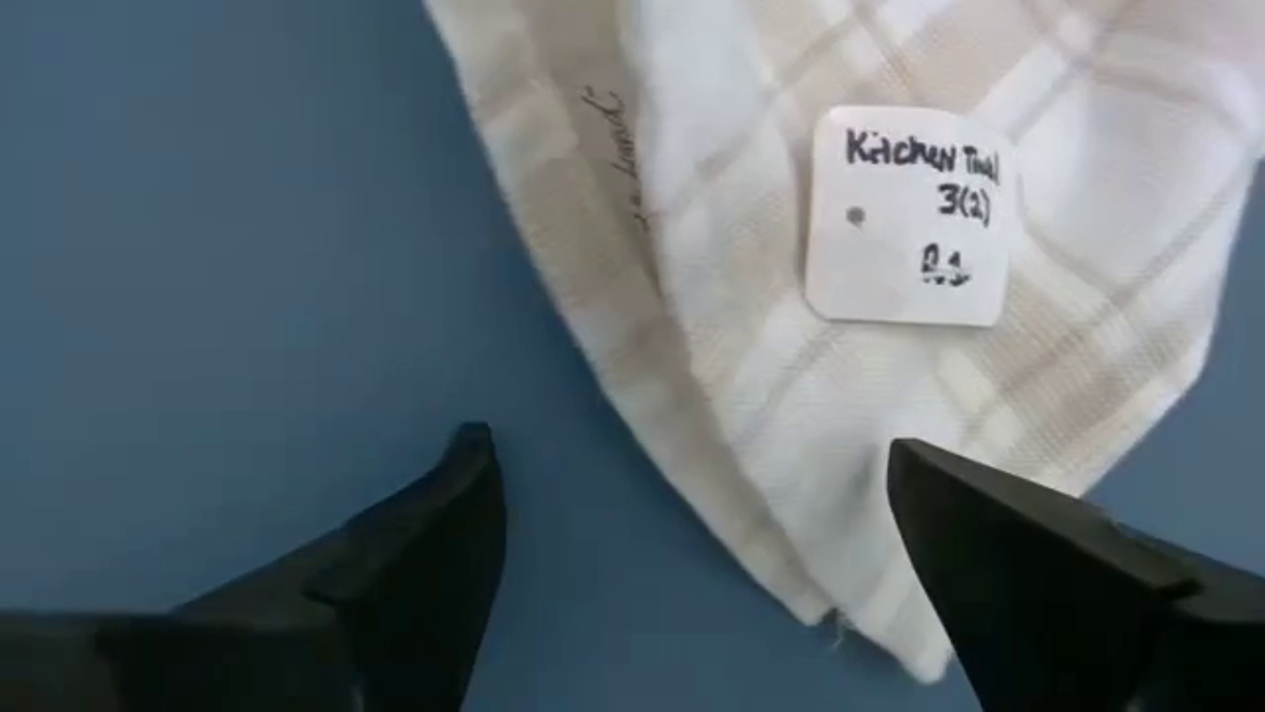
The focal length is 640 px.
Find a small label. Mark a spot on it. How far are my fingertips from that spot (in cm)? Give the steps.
Where the fingertips would meet: at (697, 474), depth ≈ 11.0 cm
Small label: at (910, 214), depth ≈ 11.6 cm
Forward = object depth − fingertip depth = 11.6 − 11.0 = 0.6 cm
Right of the fingertips ≈ 3.9 cm
Down from the fingertips ≈ -4.6 cm
Distance = √(forward² + right² + down²) = √(0.6² + 3.9² + (-4.6)²) = 6.1 cm
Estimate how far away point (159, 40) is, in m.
0.096
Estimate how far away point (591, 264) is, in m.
0.107
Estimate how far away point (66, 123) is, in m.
0.092
